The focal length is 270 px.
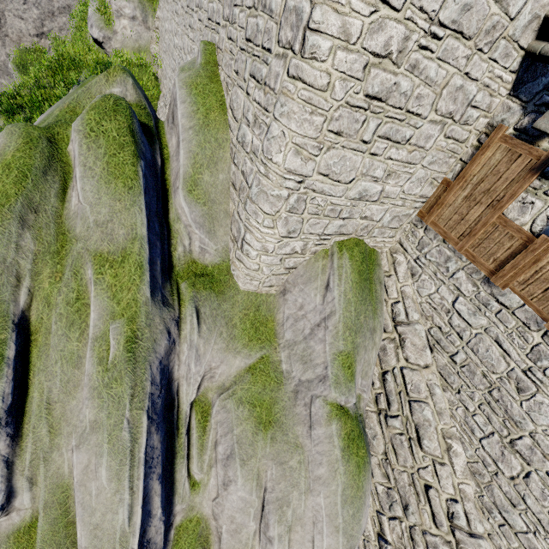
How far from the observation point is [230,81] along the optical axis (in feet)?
20.4

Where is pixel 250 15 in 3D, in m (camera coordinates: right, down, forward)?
(-0.44, -4.84, 5.12)

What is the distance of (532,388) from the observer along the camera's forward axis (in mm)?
4941

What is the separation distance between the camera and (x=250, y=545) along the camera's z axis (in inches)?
257

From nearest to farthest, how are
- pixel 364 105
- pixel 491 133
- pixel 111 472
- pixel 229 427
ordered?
pixel 364 105 < pixel 111 472 < pixel 491 133 < pixel 229 427

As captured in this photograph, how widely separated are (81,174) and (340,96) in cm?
478

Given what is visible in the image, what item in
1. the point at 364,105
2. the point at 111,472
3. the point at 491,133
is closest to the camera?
the point at 364,105

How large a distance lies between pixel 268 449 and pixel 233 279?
12.9ft

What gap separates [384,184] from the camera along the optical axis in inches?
220

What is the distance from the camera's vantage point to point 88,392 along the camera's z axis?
4.68 metres

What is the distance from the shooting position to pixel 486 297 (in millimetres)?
5516

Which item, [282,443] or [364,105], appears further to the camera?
[282,443]

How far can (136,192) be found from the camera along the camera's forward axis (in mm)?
5207

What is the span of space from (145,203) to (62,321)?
101 inches

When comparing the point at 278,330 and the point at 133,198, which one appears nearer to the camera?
the point at 133,198

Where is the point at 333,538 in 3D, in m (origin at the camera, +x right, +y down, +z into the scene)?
(1.24, 5.56, 5.78)

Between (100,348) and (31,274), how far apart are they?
1.80 meters

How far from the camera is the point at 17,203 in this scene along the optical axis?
4.75 meters

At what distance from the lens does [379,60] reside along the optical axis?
382 cm

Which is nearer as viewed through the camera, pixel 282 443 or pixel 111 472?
pixel 111 472

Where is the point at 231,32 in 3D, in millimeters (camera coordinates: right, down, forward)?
(-956, -5345, 6055)

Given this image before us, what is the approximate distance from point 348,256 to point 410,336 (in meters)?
2.68

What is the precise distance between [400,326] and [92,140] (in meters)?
7.93
